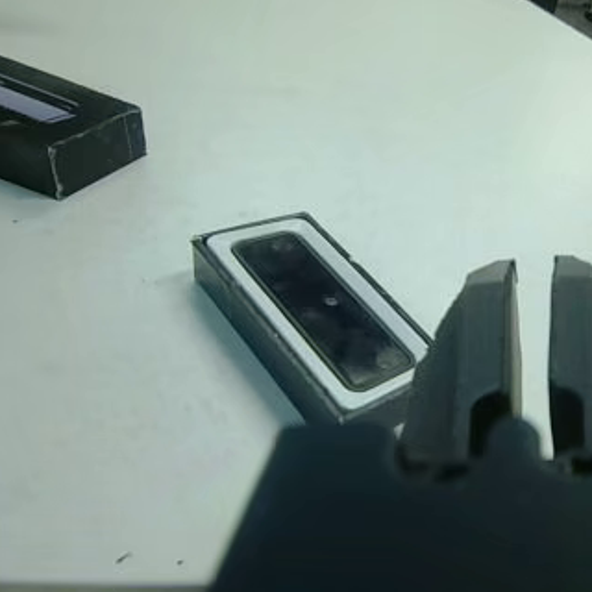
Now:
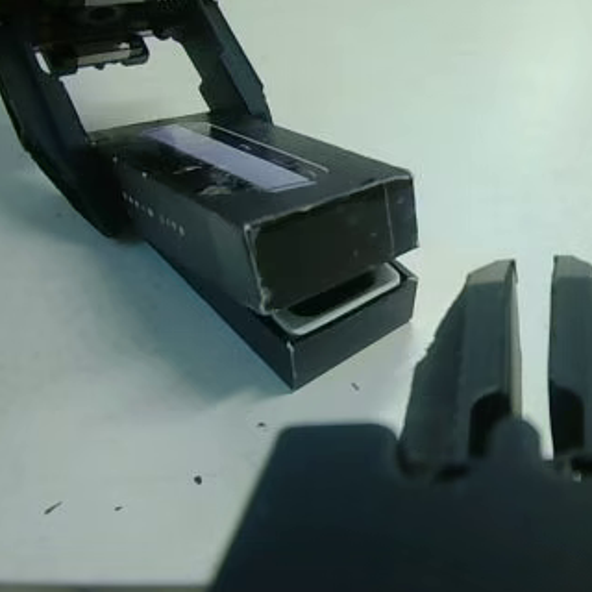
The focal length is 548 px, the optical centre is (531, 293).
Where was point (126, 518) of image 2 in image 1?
[178, 568]
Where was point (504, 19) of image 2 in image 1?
[540, 107]
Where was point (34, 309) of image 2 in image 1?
[111, 365]
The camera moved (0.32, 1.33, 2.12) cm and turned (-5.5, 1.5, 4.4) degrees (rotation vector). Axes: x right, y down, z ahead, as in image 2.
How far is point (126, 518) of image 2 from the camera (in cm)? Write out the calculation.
Match in image 1: (178, 568)
Lens distortion: small
Corrected for the turn = (178, 568) rotated by (5.5, -1.5, -4.4) degrees = (193, 534)
Disparity in x = 193 - 126 = 67 px
Pixels from centre = 193 - 531 = -338 px
Depth = (focal length * move right - pixels from centre * move ahead) / disparity = (548 * 0.32 - (-338) * 2.12) / 67 = (175.36 - (-716.56)) / 67 = 891.92 / 67 = 13.3 cm
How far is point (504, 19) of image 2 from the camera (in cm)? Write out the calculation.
Match in image 1: (540, 107)
Lens distortion: small
Corrected for the turn = (540, 107) rotated by (5.5, -1.5, -4.4) degrees = (509, 47)
Disparity in y = 47 - 19 = 28 px
Pixels from centre = 47 - 293 = -246 px
Depth = (focal length * move down - pixels from centre * move ahead) / disparity = (548 * 1.33 - (-246) * 2.12) / 28 = (728.84 - (-521.52)) / 28 = 1250.36 / 28 = 44.7 cm
